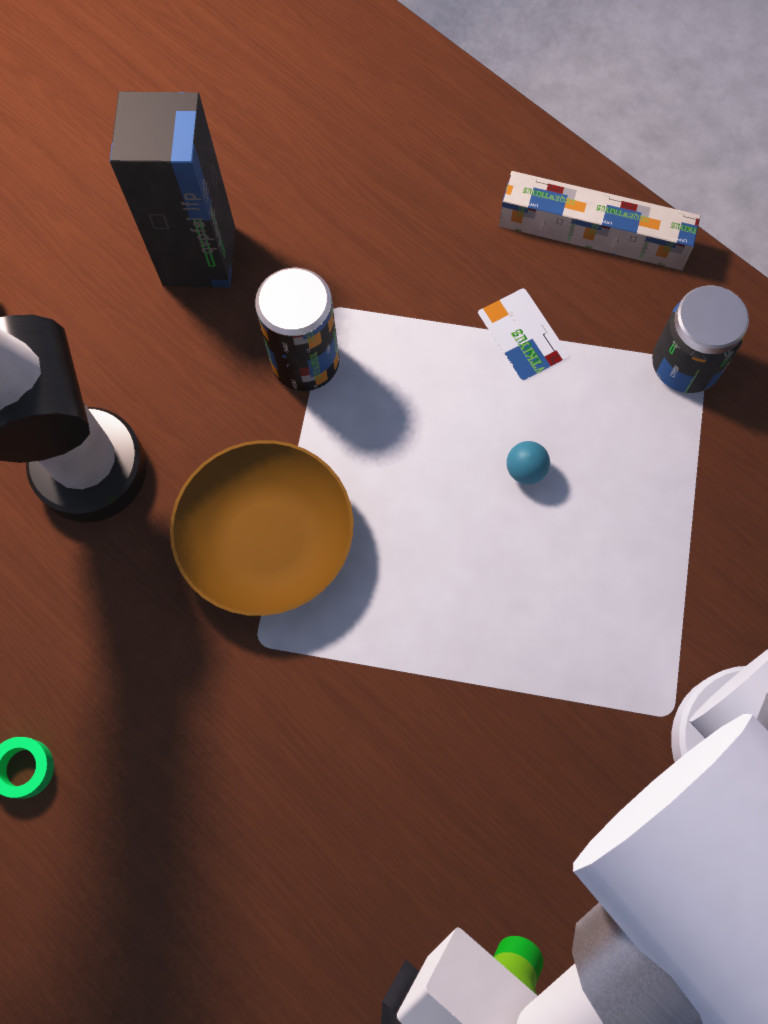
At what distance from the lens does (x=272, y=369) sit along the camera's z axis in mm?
1003

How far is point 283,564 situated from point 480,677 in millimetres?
203

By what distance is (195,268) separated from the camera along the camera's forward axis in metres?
1.008

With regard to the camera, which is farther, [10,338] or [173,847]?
[173,847]

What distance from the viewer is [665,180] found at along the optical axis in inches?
85.64

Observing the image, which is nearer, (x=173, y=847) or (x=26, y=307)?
(x=173, y=847)

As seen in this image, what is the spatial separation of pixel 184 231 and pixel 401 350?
231 mm

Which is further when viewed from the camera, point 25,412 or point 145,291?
point 145,291

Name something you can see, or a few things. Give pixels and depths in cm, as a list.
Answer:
- box [598,220]: 100.7 cm
- ball [528,462]: 93.7 cm

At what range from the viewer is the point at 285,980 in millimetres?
845

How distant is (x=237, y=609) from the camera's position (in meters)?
0.901

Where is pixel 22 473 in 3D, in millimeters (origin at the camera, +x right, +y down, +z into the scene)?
(-340, -36, 984)

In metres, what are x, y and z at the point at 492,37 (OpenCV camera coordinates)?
(0.238, -1.042, 2.296)

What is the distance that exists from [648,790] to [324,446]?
58.5cm

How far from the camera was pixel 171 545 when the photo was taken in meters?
0.919

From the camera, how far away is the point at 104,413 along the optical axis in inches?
37.92

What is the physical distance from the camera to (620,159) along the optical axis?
86.34 inches

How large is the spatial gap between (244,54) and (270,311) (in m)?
0.402
